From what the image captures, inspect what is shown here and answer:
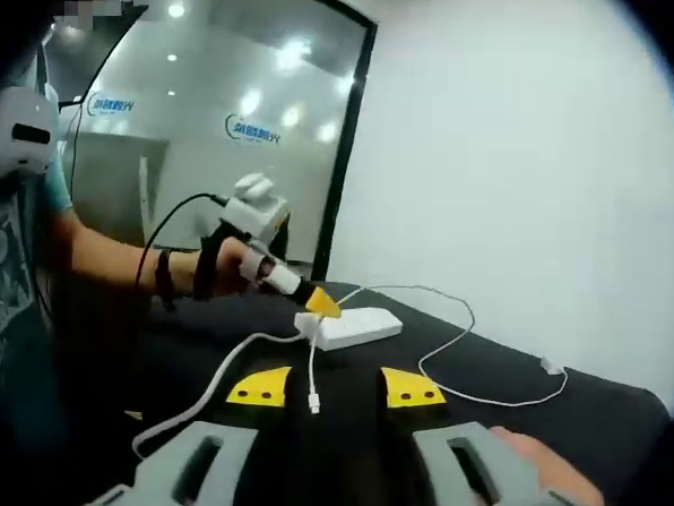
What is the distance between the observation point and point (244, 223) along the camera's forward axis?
244 mm

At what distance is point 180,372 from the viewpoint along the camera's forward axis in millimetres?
206

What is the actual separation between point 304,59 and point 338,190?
0.69 meters

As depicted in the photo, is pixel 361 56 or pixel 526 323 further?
pixel 361 56

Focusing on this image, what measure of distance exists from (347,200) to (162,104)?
0.91m

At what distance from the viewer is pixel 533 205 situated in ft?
1.47

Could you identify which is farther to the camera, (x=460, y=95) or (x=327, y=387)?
(x=460, y=95)

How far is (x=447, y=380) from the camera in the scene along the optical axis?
302 mm

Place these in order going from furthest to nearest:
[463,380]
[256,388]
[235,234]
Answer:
1. [463,380]
2. [235,234]
3. [256,388]

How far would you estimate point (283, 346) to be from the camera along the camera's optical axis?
34.4 cm

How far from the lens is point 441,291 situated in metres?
0.66

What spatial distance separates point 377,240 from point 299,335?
584 mm

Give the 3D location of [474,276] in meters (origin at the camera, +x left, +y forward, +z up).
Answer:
(-0.377, 0.578, -0.064)

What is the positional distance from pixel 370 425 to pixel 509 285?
50.8 centimetres

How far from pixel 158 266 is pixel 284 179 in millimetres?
774

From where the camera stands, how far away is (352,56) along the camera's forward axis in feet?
3.23

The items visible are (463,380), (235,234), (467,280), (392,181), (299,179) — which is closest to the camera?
(235,234)

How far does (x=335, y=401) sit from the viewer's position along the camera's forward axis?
0.23m

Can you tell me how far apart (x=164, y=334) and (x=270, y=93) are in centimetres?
97.4

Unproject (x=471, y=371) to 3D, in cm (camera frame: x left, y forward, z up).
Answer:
(-23.4, 33.3, -20.7)

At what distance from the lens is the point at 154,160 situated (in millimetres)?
638

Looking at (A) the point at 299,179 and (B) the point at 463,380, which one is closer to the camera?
(B) the point at 463,380

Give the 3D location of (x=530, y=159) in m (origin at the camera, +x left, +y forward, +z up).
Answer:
(-0.517, 0.445, 0.256)
